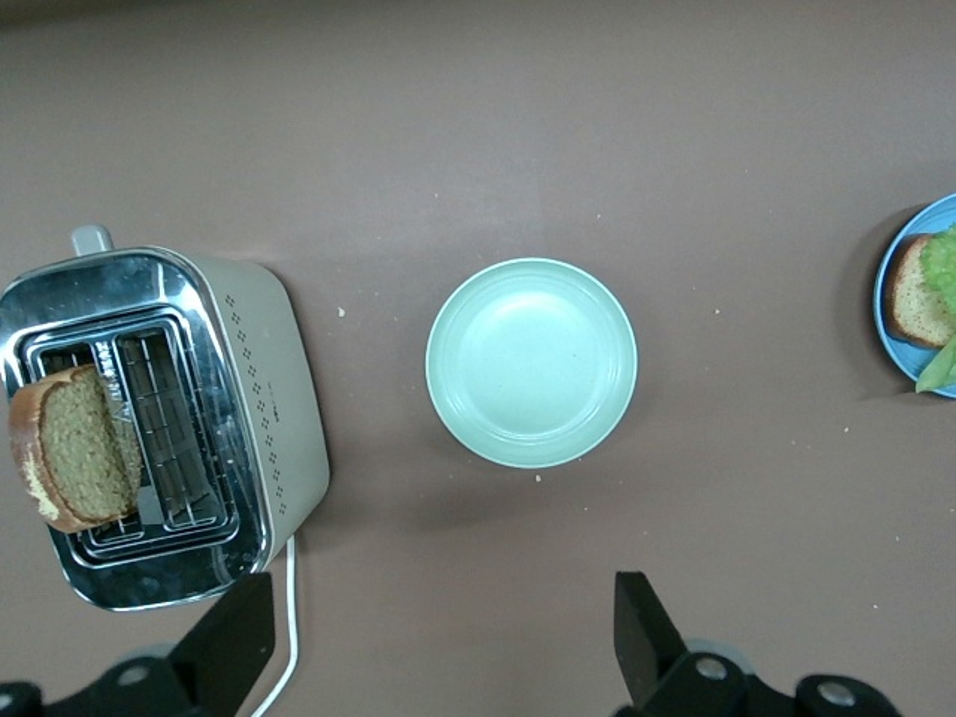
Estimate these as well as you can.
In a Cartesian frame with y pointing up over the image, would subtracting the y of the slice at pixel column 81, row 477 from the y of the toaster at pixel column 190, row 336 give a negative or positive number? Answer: Positive
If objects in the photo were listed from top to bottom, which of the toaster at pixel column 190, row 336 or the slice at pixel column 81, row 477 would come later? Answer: The slice
